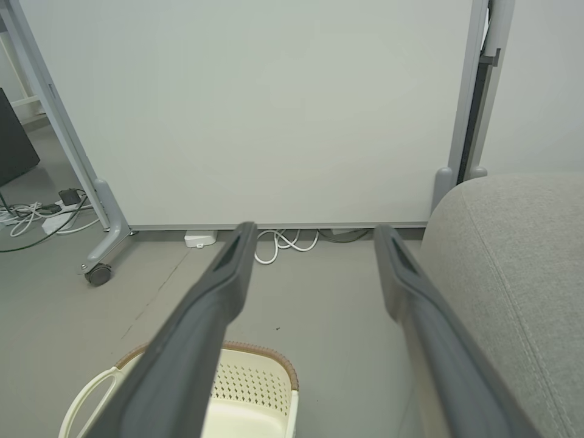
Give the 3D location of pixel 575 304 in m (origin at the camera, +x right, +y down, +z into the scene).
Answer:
(0.233, 0.071, 0.217)

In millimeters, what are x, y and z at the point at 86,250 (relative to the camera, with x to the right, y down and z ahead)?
(-677, 105, 1023)

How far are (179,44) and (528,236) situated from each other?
2.373 ft

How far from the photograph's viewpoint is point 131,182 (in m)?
0.88

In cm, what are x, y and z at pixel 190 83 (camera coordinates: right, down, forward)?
(-23.1, -30.8, 68.8)

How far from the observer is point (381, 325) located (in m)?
0.63

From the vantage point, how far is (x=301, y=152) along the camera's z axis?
2.416ft

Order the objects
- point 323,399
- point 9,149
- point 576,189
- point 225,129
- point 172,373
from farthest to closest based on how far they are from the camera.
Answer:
1. point 9,149
2. point 225,129
3. point 323,399
4. point 576,189
5. point 172,373

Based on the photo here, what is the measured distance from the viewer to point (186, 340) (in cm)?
6.6

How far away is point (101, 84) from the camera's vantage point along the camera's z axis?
0.72 m

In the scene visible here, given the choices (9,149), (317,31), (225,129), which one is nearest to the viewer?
(317,31)

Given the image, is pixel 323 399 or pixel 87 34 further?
pixel 87 34

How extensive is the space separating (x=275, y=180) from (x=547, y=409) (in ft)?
2.26

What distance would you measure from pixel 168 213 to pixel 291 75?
0.55m

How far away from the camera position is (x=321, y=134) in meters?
0.70

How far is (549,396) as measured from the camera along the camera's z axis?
0.18 meters

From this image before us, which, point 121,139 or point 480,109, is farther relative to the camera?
point 121,139

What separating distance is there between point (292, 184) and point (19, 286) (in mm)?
866

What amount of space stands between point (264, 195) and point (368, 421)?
567 mm

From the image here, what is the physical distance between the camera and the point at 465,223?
371 millimetres

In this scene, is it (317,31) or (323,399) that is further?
(317,31)

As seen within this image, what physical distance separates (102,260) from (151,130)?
0.44 metres

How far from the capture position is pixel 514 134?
2.028ft
